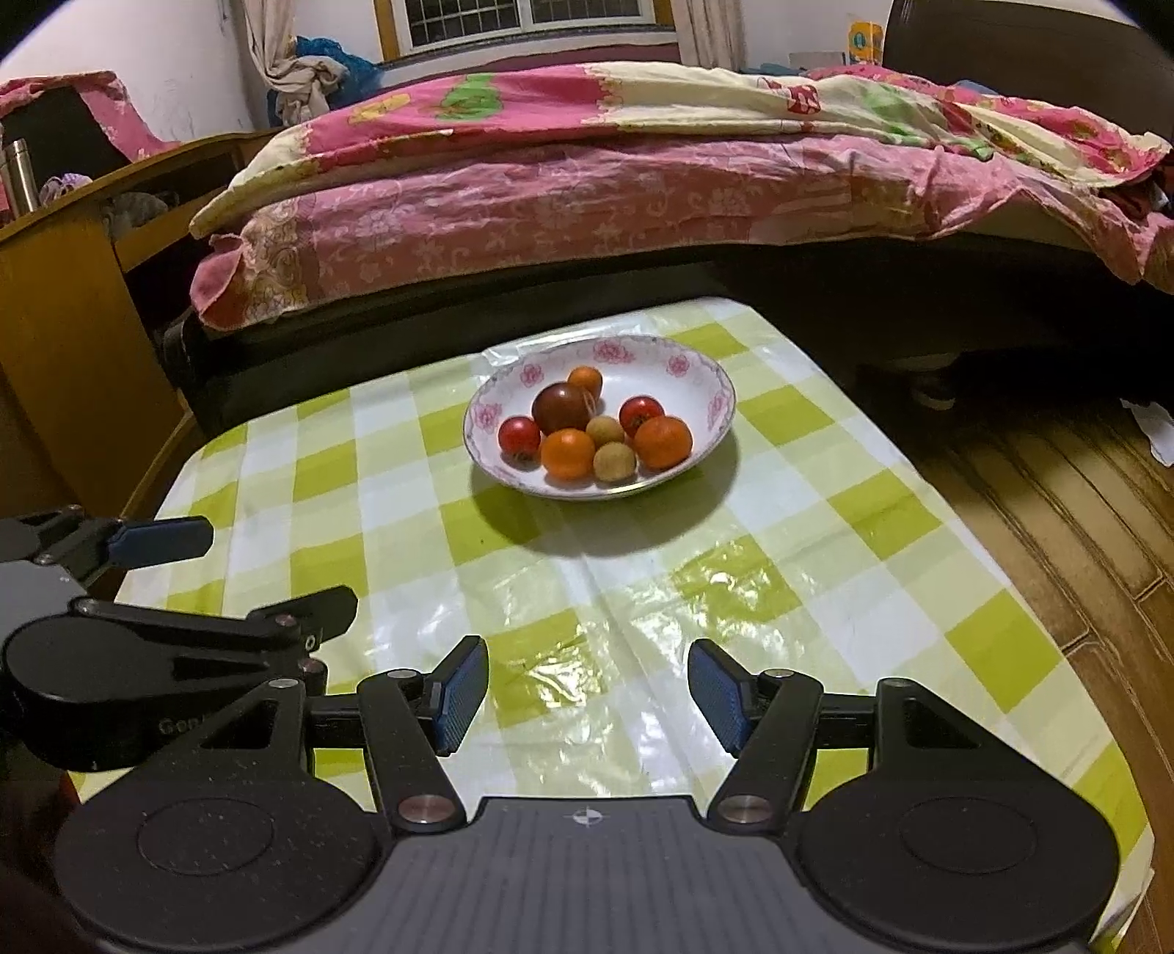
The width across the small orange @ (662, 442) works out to 1.3 inches.
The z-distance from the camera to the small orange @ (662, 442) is 12.3 inches.
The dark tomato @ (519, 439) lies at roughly 13.5 inches from the camera.
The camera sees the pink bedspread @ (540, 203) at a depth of 16.4 inches.
